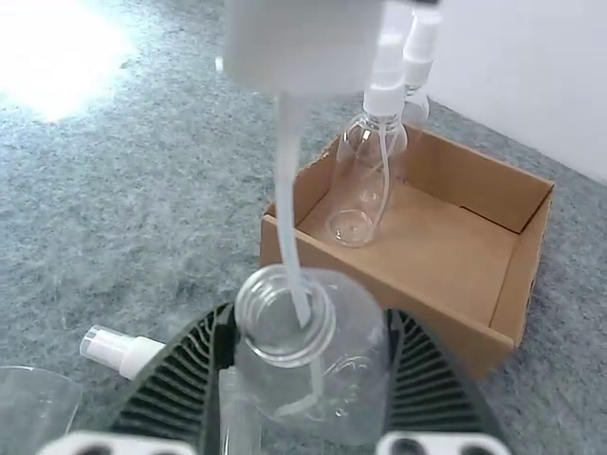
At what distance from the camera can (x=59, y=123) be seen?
17.42 inches

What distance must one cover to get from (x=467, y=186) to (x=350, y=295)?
0.332 metres

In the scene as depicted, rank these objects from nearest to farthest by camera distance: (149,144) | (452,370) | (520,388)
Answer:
(452,370) → (520,388) → (149,144)

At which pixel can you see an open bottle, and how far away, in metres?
[322,374], 0.121 metres

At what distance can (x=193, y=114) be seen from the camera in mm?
484

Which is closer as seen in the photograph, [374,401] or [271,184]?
[374,401]

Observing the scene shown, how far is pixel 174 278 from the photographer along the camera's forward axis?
34.1cm

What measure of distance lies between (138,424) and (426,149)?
0.389 meters

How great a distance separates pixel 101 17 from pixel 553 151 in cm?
62.7

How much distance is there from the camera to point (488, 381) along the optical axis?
0.321 m

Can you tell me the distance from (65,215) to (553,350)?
0.419 metres

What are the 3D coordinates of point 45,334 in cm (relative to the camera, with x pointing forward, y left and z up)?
(30.1, 18.7, -7.4)

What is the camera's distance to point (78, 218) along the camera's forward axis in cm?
36.6

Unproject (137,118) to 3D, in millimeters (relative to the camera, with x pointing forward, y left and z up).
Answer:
(468, 190, 121)

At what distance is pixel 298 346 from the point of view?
0.391ft

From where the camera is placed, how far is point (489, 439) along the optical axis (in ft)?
0.256

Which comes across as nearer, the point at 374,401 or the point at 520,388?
the point at 374,401

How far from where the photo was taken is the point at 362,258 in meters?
0.378
